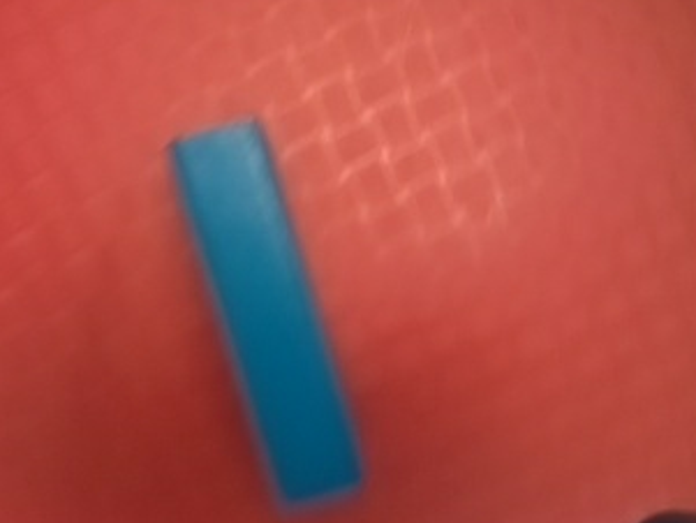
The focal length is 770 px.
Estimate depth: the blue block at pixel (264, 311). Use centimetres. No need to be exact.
13
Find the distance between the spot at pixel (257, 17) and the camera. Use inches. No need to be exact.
6
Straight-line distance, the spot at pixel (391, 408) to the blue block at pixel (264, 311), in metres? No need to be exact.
0.04
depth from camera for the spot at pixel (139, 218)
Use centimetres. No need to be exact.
15
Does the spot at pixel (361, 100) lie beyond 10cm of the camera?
yes
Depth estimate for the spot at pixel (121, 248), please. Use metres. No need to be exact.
0.15
